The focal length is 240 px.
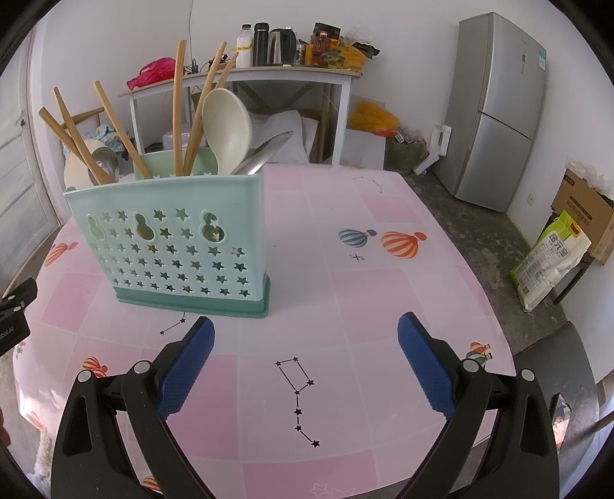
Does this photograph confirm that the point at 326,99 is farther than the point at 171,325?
Yes

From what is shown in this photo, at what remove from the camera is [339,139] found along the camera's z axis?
856 mm

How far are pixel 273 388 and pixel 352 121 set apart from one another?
191.2cm

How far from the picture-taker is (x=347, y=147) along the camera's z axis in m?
1.554

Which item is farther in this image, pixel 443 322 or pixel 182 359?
pixel 443 322

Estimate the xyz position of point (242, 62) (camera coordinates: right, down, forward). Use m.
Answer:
(-0.269, -0.837, 0.755)

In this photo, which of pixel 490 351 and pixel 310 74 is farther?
pixel 310 74

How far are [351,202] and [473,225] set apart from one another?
143.9cm

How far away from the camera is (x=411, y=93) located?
1557 mm

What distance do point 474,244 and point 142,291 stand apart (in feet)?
5.082

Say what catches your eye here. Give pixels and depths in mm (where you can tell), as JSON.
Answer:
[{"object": "fridge", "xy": [499, 111]}, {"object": "bag", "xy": [549, 257]}, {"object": "metal handle", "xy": [265, 154], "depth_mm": 148}, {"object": "chopsticks", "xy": [179, 111]}, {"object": "side table", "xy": [246, 77], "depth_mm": 719}, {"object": "box", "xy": [587, 211]}]

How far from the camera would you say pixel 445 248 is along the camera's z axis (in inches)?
13.22

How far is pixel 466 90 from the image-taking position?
1.171m

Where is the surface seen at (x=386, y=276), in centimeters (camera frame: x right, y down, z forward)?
(10.1, 2.9, 27.8)

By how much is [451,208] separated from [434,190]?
9.82 inches

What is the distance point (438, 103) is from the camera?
154.7 cm

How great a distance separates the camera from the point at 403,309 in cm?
24.2

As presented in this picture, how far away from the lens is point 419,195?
153.5 centimetres
